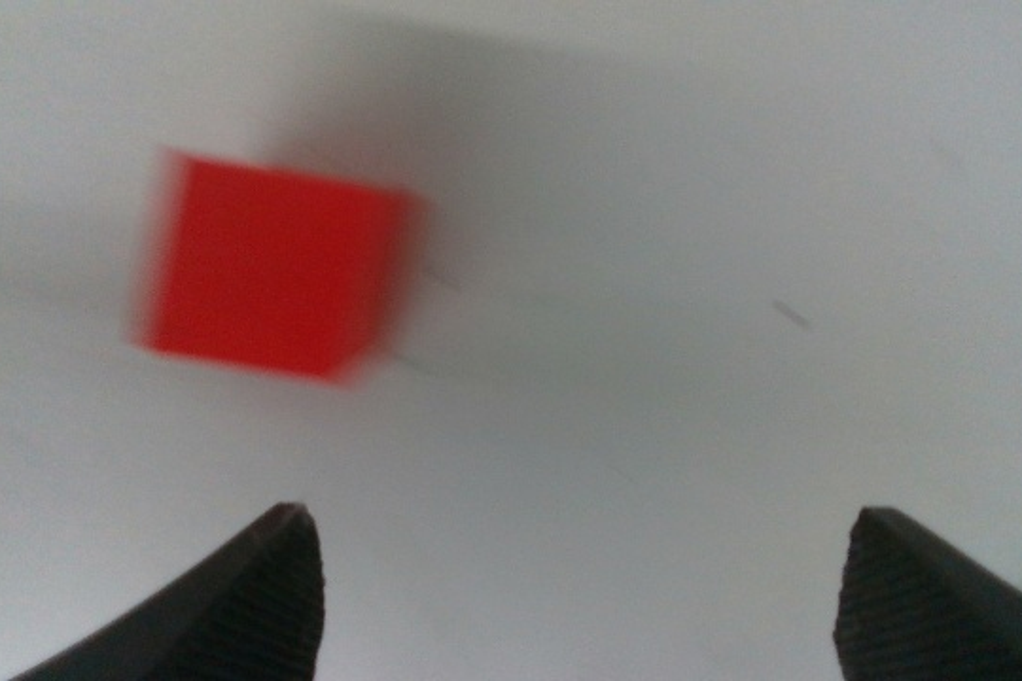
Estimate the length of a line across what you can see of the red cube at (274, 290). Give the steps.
Actual size ≈ 4.4 cm
Edges: (261, 367), (295, 173)
Apparent size = √((295 − 261)² + (367 − 173)²) = 197 px
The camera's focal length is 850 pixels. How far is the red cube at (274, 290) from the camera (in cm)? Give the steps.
Depth = focal length × actual size ÷ apparent size = 850 × 4.4 ÷ 197 = 19.0 cm
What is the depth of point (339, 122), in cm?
24.0
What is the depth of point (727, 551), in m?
0.254
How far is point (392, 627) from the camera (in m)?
0.260
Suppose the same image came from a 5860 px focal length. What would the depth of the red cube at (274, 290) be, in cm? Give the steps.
Depth = focal length × actual size ÷ apparent size = 5860 × 4.4 ÷ 197 = 130.9 cm
